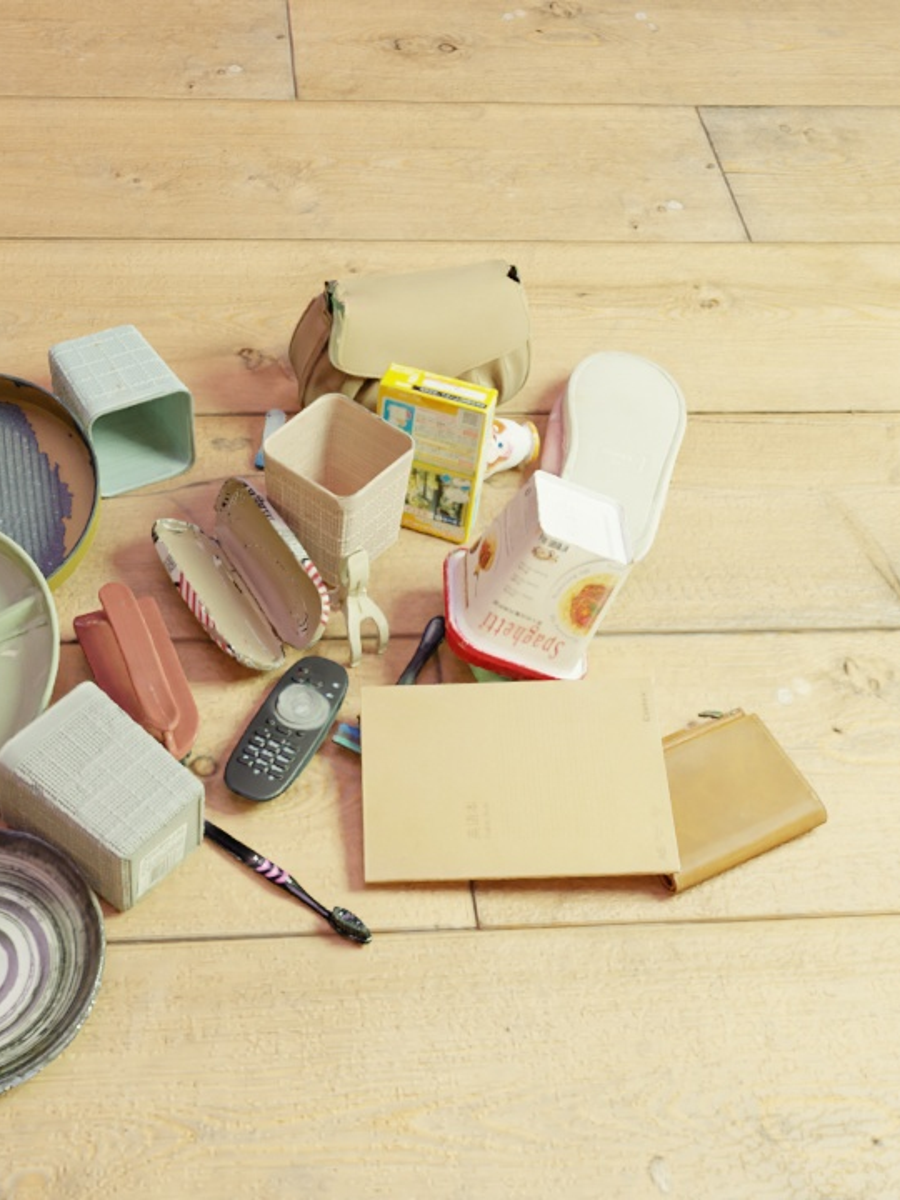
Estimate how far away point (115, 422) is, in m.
1.214
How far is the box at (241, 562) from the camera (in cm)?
115.1
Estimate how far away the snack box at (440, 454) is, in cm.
119.9
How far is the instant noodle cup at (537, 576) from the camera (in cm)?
111.2
